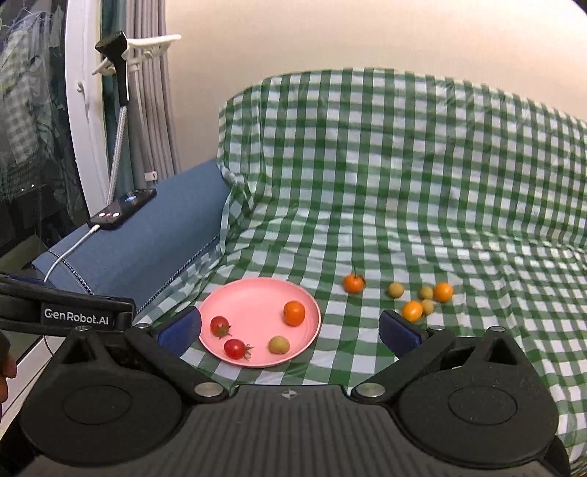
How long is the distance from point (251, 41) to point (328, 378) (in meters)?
1.060

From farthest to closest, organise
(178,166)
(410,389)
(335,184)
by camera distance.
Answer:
(178,166) > (335,184) > (410,389)

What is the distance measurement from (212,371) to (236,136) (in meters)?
0.618

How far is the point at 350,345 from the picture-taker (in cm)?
39.3

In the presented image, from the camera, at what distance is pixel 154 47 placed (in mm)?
593

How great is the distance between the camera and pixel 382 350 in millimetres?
375

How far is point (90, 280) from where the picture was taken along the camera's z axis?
31.7 centimetres

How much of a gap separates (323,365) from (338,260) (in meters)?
0.271

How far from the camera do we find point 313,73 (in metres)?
0.689

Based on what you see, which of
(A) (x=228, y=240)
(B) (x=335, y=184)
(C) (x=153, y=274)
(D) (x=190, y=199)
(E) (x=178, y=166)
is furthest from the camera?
(E) (x=178, y=166)

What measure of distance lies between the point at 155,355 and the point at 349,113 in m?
0.754

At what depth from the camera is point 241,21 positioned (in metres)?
0.764

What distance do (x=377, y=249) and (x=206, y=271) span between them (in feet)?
1.258

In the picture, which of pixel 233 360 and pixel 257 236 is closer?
pixel 233 360

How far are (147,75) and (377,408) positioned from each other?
1176 mm

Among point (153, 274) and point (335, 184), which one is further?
point (335, 184)

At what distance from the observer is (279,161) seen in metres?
0.759

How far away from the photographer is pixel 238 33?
793 mm

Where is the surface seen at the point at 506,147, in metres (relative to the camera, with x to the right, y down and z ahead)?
(0.619, -0.281, 0.568)

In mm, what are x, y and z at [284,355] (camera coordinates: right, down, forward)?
(-8, 158, 373)

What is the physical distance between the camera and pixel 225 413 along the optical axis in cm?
4.9

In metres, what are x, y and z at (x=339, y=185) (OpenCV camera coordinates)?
(0.135, -0.163, 0.729)

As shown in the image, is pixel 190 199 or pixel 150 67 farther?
pixel 150 67
